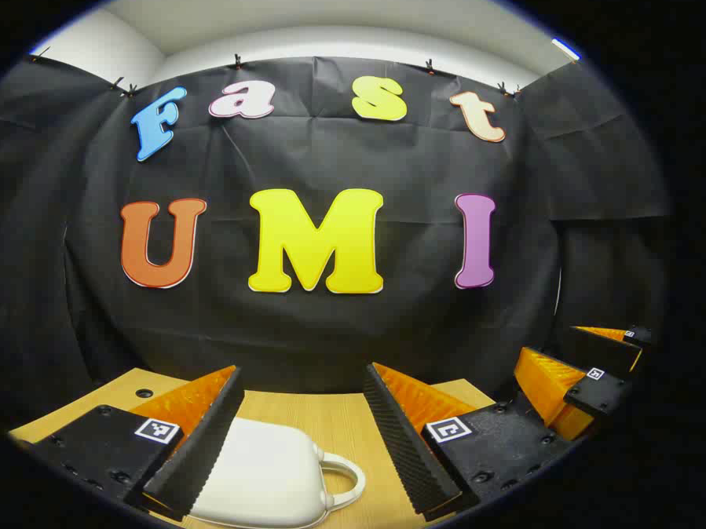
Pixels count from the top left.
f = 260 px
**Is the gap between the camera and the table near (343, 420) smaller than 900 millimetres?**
yes

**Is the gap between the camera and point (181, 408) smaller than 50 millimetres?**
no

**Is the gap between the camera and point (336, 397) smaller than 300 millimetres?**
no

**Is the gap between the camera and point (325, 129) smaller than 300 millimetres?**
no

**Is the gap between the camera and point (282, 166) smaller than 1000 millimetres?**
yes

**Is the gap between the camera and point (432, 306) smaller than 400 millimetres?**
no

